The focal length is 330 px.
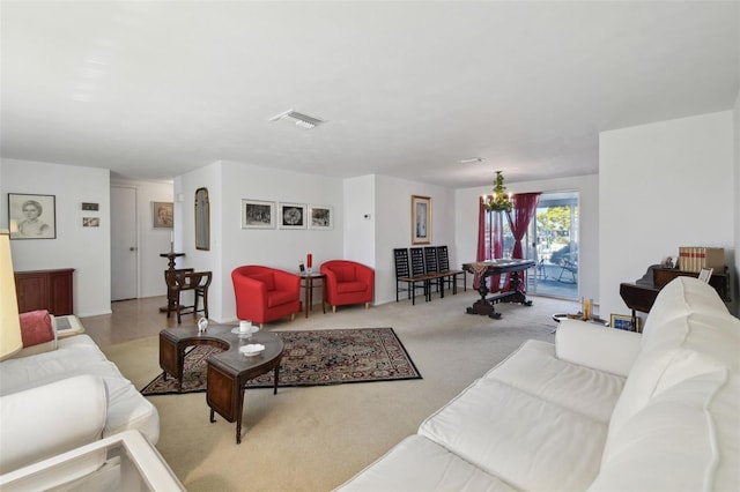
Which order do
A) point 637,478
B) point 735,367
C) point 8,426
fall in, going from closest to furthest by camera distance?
1. point 637,478
2. point 735,367
3. point 8,426

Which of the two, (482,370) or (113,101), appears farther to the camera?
(482,370)

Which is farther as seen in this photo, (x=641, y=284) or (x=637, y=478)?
(x=641, y=284)

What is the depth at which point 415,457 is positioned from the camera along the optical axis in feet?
4.04

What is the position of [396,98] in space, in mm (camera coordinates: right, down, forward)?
(211, -1194, 2652)

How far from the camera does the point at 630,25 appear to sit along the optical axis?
5.74 feet

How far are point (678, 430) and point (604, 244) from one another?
364cm

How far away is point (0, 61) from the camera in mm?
2059

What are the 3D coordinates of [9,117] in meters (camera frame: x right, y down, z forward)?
(-3.32, -1.19, 3.02)

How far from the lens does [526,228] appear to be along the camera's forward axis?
704cm

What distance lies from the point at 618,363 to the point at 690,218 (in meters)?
2.17

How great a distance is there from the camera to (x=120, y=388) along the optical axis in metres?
1.90

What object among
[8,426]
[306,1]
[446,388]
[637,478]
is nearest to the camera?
[637,478]

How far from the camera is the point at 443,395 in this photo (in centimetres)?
271

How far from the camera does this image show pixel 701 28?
5.86 feet

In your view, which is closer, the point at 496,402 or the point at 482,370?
the point at 496,402

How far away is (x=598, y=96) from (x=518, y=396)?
2.46 metres

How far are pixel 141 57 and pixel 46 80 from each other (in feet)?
2.96

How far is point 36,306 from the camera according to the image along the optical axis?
471 centimetres

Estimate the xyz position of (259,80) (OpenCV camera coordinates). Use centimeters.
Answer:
(-78, -118, 232)

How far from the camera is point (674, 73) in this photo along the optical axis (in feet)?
7.51

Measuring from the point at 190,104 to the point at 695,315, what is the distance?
349 centimetres

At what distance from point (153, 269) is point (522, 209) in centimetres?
801
